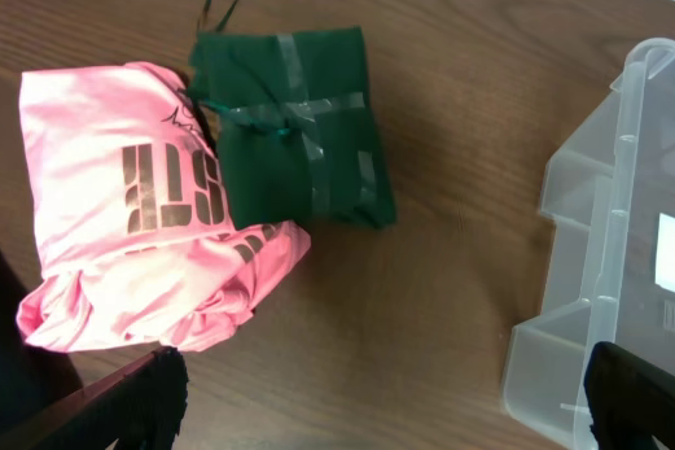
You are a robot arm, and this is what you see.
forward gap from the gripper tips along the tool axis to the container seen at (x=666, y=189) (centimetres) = 29.3
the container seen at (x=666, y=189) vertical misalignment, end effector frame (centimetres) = down 7.7
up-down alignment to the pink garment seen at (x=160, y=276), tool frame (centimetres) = down 8.1
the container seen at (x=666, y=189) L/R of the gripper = right
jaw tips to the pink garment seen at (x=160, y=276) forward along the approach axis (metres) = 0.154
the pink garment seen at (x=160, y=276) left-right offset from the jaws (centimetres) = left 14.0
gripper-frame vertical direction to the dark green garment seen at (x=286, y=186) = down
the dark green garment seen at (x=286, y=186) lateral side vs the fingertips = left
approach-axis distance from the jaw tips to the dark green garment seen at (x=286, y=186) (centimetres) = 20.0
